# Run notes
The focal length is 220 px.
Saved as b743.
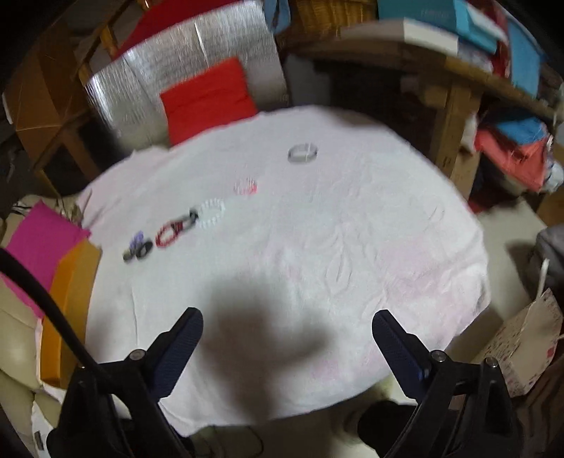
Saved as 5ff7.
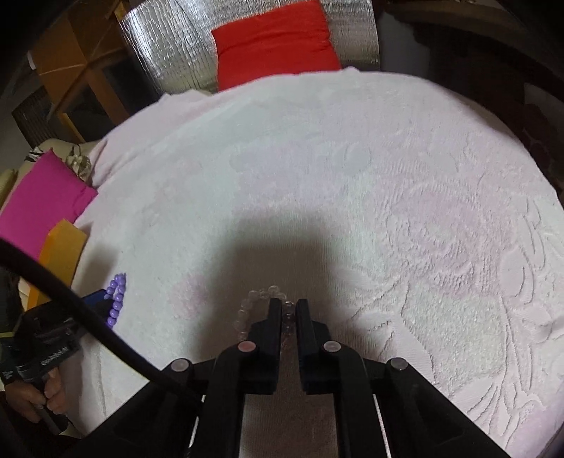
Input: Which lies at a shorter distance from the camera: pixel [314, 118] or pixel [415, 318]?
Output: pixel [415, 318]
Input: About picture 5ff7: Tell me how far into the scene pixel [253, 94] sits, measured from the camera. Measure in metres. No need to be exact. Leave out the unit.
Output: 0.40
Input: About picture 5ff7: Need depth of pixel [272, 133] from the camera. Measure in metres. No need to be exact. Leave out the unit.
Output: 0.26
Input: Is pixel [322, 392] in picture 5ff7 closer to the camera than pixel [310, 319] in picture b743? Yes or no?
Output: Yes
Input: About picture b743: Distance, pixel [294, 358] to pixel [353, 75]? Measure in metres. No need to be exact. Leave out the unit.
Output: 1.16
